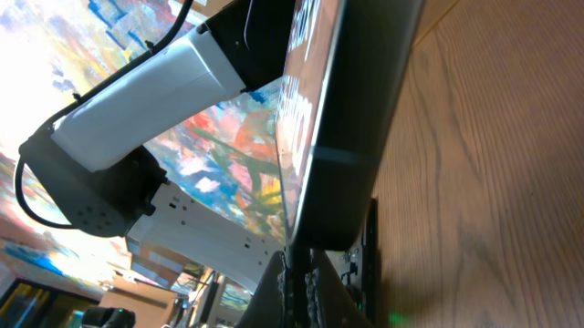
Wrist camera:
Tell me the distance from the camera to the spot at <73, 290>. (Unit: centimeters) -> 393.5 cm
Along the viewing direction, how far away is the spot at <490, 14>? (Unit: centimeters) -> 49.1 cm
Compute the norm of the vector from the spot at <530, 74> to the spot at <256, 158>. (Unit: centimeters) -> 90.5 cm
distance camera the spot at <129, 174>
(Unit: centimeters) -> 31.1 cm
How far is the spot at <242, 25> from where the picture was taken? (Unit: centimeters) -> 20.6 cm
depth from camera for the spot at <256, 158>
(Unit: centimeters) -> 116.0 cm
I want to know how far the spot at <557, 64> is from the camera. (Unit: centimeters) -> 34.4 cm
